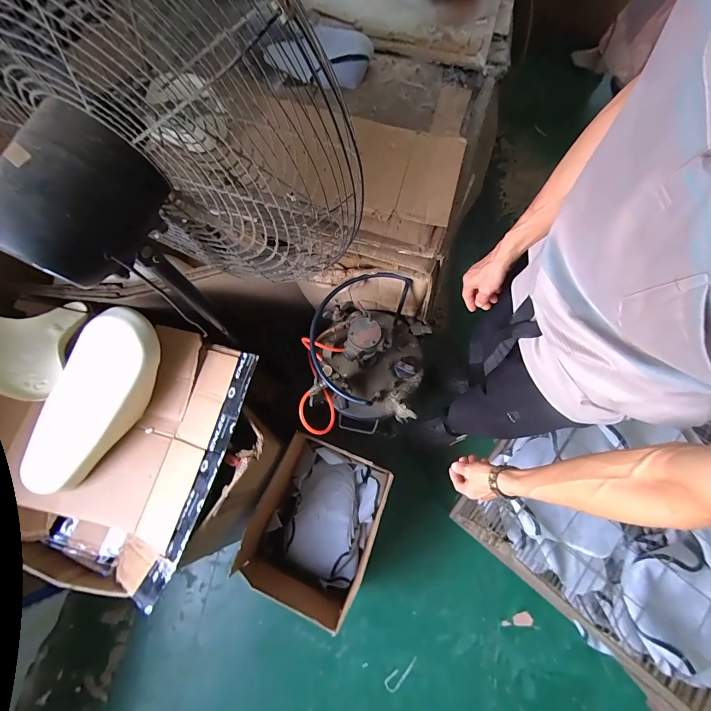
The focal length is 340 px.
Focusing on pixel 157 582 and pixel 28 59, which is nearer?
pixel 28 59

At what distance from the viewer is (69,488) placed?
2.752 ft

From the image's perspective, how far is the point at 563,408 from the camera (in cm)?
48.7

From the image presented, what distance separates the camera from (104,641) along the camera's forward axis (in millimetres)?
1202

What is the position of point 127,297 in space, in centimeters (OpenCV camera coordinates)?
(-61.6, -15.8, 90.1)

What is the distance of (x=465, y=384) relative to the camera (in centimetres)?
131.8

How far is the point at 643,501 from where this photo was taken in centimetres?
33.4

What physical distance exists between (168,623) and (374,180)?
1.588 m

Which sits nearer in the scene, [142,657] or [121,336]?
[121,336]

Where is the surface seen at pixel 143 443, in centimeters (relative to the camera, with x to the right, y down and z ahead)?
(-56.7, 23.4, 89.7)

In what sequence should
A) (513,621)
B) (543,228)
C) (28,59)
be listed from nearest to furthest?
(28,59) → (543,228) → (513,621)

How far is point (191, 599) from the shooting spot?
4.041 feet

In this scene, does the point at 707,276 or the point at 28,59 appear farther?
the point at 28,59

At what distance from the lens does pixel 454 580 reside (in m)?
1.195

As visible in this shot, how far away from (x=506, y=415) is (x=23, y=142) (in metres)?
0.761

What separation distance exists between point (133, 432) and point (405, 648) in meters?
1.098

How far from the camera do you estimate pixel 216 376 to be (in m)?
0.896

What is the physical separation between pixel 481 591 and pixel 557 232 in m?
1.253

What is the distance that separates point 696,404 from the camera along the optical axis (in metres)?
0.359

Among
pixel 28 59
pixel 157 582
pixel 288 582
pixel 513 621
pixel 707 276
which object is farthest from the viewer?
pixel 513 621

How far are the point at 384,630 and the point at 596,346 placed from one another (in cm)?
119.1

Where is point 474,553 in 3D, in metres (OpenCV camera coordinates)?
(0.437, 0.725, 1.233)

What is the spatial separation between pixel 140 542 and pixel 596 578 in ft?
3.550
